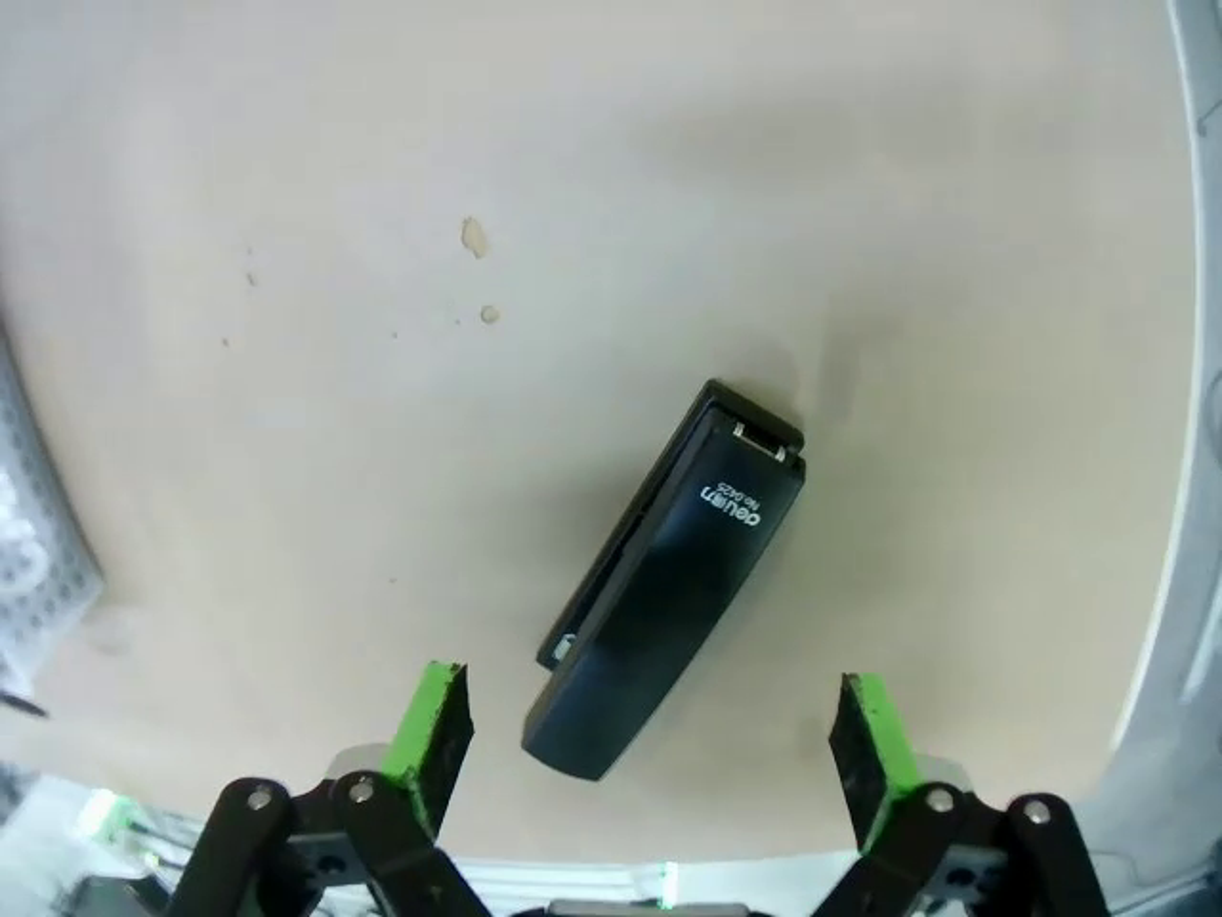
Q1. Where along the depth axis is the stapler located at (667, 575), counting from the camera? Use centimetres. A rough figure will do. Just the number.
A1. 17

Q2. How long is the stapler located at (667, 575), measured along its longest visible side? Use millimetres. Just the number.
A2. 121

